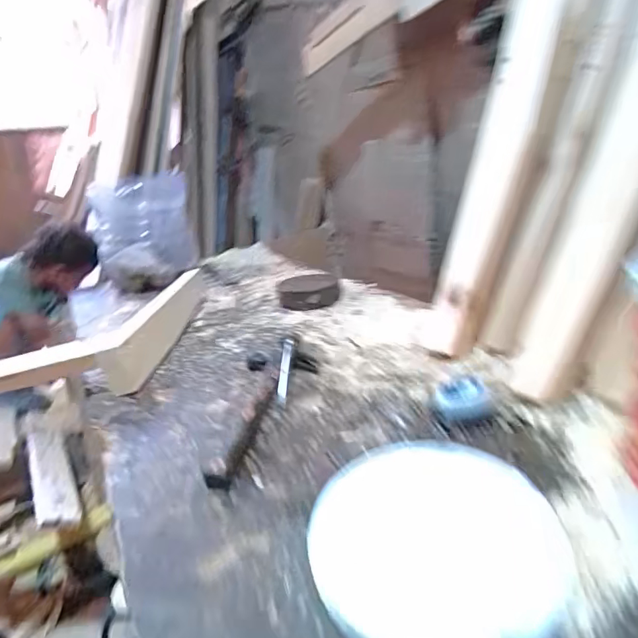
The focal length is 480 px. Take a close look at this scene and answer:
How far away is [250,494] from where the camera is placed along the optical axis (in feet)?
1.450

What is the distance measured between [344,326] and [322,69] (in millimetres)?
893

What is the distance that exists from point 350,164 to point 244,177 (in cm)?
70.9

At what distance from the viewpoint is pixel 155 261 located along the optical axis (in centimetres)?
118.7

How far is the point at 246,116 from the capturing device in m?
1.900

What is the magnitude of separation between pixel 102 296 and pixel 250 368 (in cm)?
73.9

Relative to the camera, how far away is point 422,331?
0.758 meters

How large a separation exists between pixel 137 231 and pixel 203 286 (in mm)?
216

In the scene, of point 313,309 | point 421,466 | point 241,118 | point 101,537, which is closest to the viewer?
point 421,466

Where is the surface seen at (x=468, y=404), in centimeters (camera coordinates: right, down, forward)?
(15.0, 8.5, 48.8)

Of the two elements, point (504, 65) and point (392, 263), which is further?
point (392, 263)

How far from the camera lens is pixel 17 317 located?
1417 mm

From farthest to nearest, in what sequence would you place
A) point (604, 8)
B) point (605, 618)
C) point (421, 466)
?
point (604, 8) → point (421, 466) → point (605, 618)

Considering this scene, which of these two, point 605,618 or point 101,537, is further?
point 101,537

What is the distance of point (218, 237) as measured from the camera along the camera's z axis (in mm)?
2075

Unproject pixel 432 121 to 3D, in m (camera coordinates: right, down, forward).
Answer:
(0.279, -0.488, 1.157)

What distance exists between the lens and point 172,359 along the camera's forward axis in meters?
0.780

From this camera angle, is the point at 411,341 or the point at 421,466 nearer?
the point at 421,466

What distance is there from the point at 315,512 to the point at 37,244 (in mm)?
1434

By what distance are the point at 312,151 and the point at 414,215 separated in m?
0.574

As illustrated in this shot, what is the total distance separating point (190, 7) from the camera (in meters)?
2.007

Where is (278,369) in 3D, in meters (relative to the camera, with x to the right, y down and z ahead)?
(-0.054, 0.067, 0.638)

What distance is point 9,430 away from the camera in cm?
135.2
